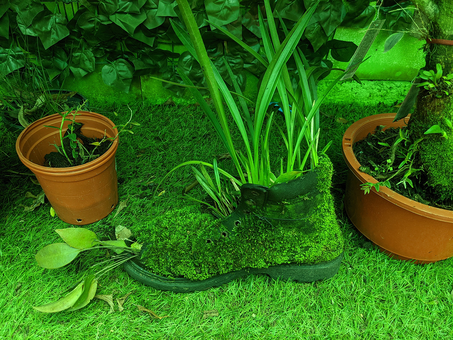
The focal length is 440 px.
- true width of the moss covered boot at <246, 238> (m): 0.117
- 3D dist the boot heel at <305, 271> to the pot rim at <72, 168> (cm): 36.0
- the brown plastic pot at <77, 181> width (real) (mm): 182
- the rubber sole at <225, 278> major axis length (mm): 288
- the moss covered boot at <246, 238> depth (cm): 59.0
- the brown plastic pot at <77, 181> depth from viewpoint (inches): 25.5
